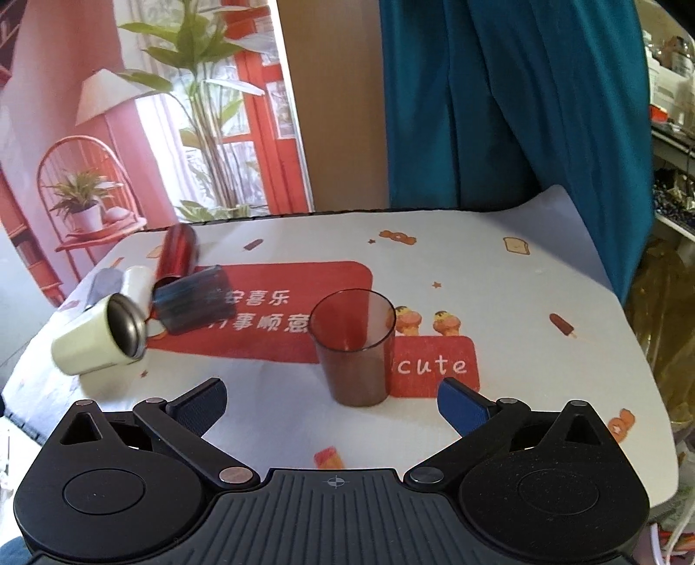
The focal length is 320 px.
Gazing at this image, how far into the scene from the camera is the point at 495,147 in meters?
0.411

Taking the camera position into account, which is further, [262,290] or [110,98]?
[110,98]

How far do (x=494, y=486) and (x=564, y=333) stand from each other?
1.149 ft

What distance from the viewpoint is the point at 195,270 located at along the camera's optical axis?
502 millimetres

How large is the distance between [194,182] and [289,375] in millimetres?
668

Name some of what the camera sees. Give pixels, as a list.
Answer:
- upright amber cup [354, 348]

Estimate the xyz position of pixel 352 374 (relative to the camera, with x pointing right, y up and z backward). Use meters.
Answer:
(0.013, -0.057, -0.252)

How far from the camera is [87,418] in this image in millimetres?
69

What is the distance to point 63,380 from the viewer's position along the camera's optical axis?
34.8cm

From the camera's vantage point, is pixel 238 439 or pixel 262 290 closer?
pixel 238 439

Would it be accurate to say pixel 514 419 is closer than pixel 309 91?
Yes

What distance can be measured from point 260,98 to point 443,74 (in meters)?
0.450

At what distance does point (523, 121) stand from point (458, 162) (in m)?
0.147

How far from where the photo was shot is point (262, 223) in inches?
23.28

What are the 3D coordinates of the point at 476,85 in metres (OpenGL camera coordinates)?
(0.188, 0.289, -0.332)

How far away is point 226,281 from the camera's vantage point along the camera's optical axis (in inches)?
15.60

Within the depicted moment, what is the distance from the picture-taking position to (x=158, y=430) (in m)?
0.070

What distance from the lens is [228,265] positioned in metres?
0.498
